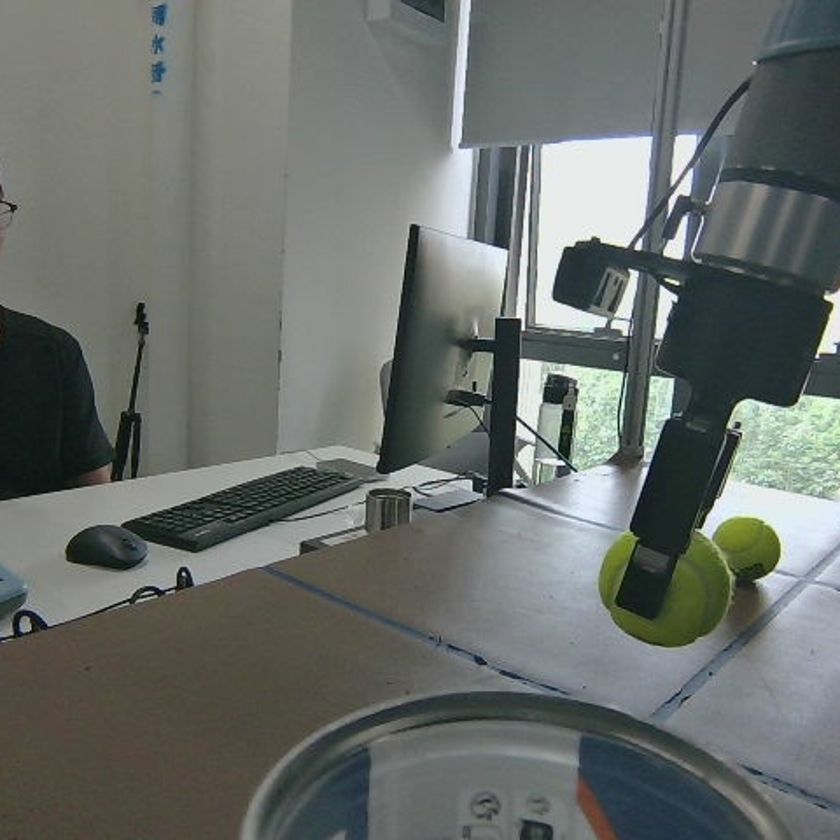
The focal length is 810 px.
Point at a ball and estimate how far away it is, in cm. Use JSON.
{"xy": [748, 543], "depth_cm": 81.9}
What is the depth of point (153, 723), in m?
0.51
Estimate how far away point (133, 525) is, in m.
1.16
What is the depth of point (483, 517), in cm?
99.9
